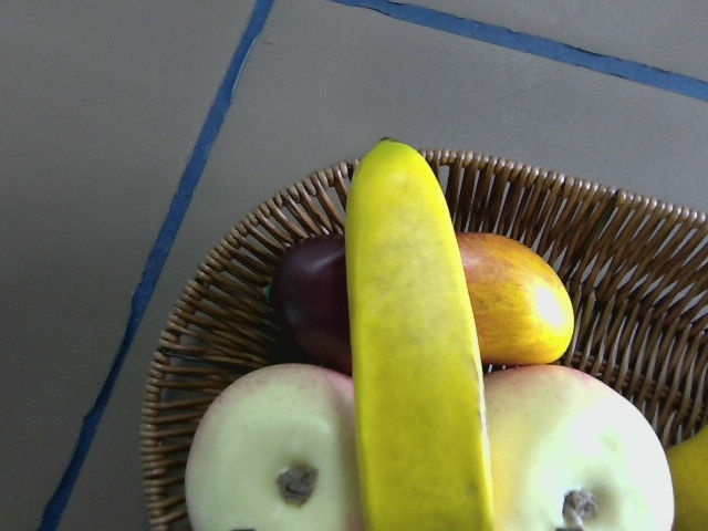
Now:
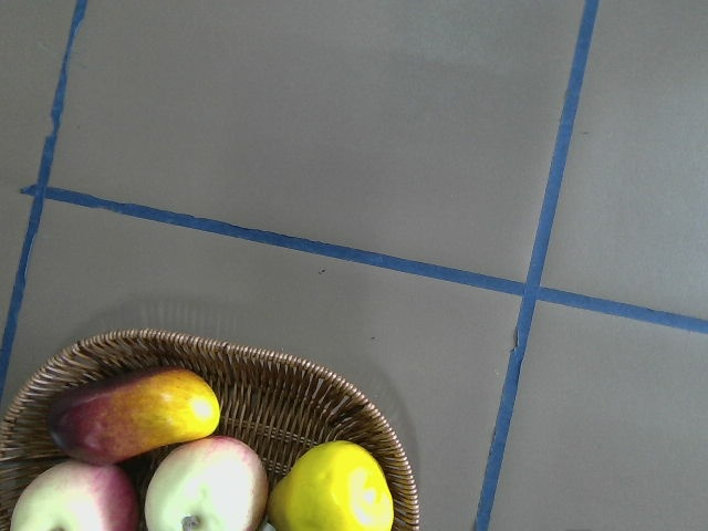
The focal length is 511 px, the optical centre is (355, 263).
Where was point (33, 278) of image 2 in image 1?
[242, 97]
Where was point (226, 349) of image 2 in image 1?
[616, 200]
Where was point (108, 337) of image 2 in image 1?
hidden
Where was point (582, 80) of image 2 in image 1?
out of view
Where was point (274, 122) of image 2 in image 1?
out of view
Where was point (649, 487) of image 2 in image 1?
out of view
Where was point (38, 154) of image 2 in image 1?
out of view
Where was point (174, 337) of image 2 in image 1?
[521, 171]
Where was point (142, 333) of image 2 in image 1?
[464, 159]
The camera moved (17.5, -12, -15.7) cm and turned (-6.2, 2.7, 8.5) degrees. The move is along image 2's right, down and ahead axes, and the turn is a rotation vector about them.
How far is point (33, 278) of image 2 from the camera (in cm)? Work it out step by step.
Same point in image 1: (242, 97)
Lens distortion: small
With the camera's turn undone = (242, 97) rotated by (6.2, -2.7, -8.5) degrees = (182, 53)
Shift in y = 53 - 278 = -225 px
Pixels from centre = 53 - 263 = -210 px
Depth = (focal length * move down - pixels from centre * move ahead) / shift = (511 * (-12) - (-210) * (-15.7)) / (-225) = (-6132 - 3297) / (-225) = -9429 / (-225) = 41.9 cm
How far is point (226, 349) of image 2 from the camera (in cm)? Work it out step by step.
Same point in image 1: (616, 200)
Lens distortion: small
With the camera's turn undone = (616, 200) rotated by (6.2, -2.7, -8.5) degrees = (576, 109)
Shift in x = 576 - 226 = 350 px
Pixels from centre = 576 - 355 = 221 px
Depth = (focal length * move right - pixels from centre * move ahead) / shift = (511 * 17.5 - 221 * (-15.7)) / 350 = (8942.5 - (-3469.7)) / 350 = 12412.2 / 350 = 35.5 cm
